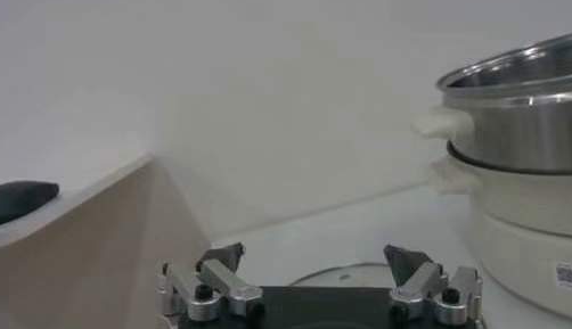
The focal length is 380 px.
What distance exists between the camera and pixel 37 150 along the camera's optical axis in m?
0.772

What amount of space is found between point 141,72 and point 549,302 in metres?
0.691

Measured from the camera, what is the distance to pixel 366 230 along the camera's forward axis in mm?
602

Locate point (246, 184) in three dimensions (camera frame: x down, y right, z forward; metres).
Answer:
(0.040, -0.076, 0.742)

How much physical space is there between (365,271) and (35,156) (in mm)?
691

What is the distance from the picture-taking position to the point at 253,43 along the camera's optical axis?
0.658m

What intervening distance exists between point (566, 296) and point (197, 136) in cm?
60.5

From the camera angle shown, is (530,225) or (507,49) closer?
(530,225)

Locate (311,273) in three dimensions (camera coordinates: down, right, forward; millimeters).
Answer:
(156, 37, 537)

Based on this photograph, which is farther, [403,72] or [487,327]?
[403,72]

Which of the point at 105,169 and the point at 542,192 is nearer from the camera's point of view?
the point at 542,192

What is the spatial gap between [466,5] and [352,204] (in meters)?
0.396

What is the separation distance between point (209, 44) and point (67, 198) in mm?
337

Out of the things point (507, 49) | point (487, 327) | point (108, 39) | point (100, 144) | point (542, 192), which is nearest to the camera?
point (542, 192)

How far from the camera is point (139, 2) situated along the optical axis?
659 millimetres

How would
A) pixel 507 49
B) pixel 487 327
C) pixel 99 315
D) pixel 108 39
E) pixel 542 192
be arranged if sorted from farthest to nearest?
pixel 99 315, pixel 108 39, pixel 507 49, pixel 487 327, pixel 542 192

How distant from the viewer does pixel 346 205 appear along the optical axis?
0.714 m

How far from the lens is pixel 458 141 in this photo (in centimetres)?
37.0

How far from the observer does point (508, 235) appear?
350 mm

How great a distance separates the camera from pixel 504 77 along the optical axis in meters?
0.447

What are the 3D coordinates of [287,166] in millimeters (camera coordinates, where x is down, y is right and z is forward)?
(4, 4, 720)

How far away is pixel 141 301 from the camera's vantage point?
85.9cm

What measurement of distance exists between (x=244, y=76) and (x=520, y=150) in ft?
1.589
